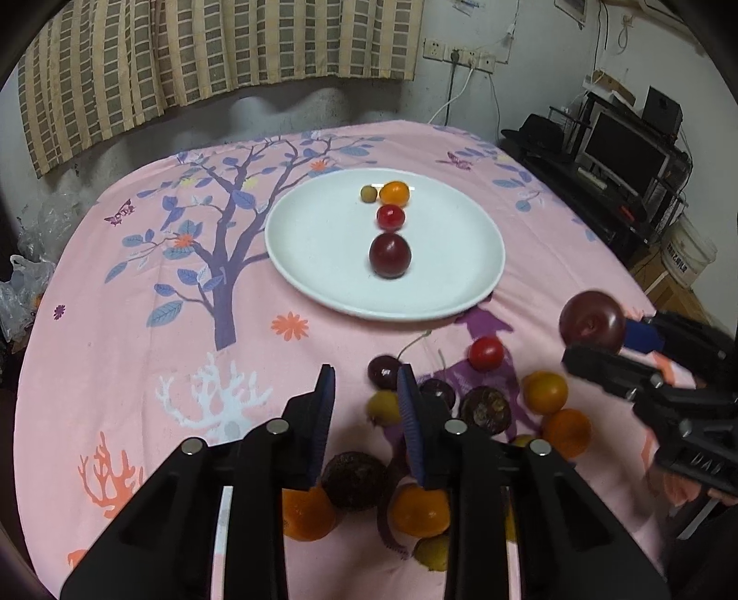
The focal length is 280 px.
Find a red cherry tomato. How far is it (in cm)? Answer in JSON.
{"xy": [391, 217], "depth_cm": 30.7}
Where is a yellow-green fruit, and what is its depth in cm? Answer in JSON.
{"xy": [384, 407], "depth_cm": 18.2}
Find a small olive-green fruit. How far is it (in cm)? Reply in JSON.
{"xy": [368, 193], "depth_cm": 34.7}
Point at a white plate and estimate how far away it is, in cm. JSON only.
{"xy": [323, 259], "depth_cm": 28.9}
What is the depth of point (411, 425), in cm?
9.0
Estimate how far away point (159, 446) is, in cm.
15.9
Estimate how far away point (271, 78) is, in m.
0.607
